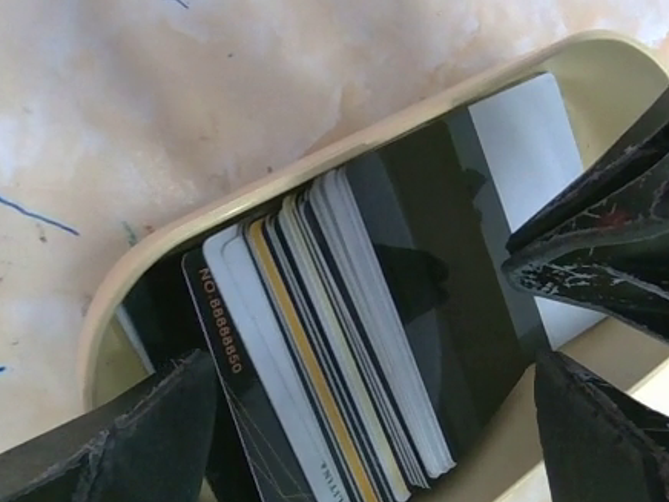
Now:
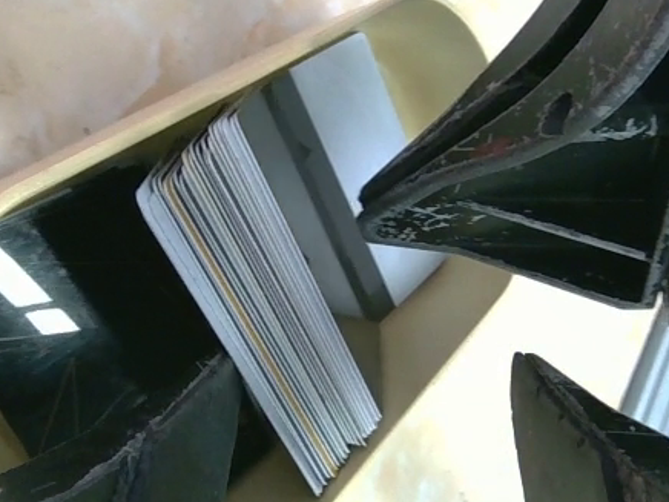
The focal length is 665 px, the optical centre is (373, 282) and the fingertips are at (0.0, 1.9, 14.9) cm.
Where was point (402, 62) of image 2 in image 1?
[588, 98]
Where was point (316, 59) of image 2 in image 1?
[492, 99]
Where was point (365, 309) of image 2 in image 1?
[518, 349]
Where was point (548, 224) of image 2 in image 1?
out of view
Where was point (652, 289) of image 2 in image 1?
out of view
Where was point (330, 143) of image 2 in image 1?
[501, 182]
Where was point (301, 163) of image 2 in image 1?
[467, 202]
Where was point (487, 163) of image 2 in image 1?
[606, 235]
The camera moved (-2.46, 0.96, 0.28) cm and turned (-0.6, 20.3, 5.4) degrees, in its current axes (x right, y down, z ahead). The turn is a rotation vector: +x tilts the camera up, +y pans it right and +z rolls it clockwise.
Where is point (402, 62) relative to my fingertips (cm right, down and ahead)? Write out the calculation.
Same point in image 1: (588, 98)
Lens distortion: small
With the camera's turn undone = (588, 98) rotated by (0.6, -20.3, -5.4) degrees = (328, 91)
Shift in x = 328 − 402 = -74 px
Pixels from centre = 328 − 373 = -45 px
Depth = (focal length × move right − pixels from centre × move ahead) / shift = (665 × (-2.46) − (-45) × 0.28) / (-74) = (-1635.9 − (-12.6)) / (-74) = -1623.3 / (-74) = 21.9 cm
Right of the camera = (x − centre x) × depth / focal length = (402 − 373) × 21.9 / 665 = 1.0 cm
Down from the camera = (y − centre y) × depth / focal length = (62 − 282) × 21.9 / 665 = -7.2 cm
Offset = (right, down, depth) − fingertips = (1.0, -7.2, 21.9) − (0.0, 1.9, 14.9) = (1.0, -9.1, 7.0) cm
Between the fingers? no
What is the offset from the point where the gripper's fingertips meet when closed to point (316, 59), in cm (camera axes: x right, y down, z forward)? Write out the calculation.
Same point in image 1: (492, 99)
Lens distortion: small
With the camera's turn undone = (492, 99) rotated by (0.6, -20.3, -5.4) degrees = (236, 91)
Shift in x = 236 − 316 = -80 px
Pixels from centre = 236 − 373 = -137 px
Depth = (focal length × move right − pixels from centre × move ahead) / shift = (665 × (-2.46) − (-137) × 0.28) / (-80) = (-1635.9 − (-38.36)) / (-80) = -1597.54 / (-80) = 20.0 cm
Right of the camera = (x − centre x) × depth / focal length = (316 − 373) × 20.0 / 665 = -1.7 cm
Down from the camera = (y − centre y) × depth / focal length = (59 − 282) × 20.0 / 665 = -6.7 cm
Offset = (right, down, depth) − fingertips = (-1.7, -6.7, 20.0) − (0.0, 1.9, 14.9) = (-1.7, -8.6, 5.1) cm
Between the fingers? no
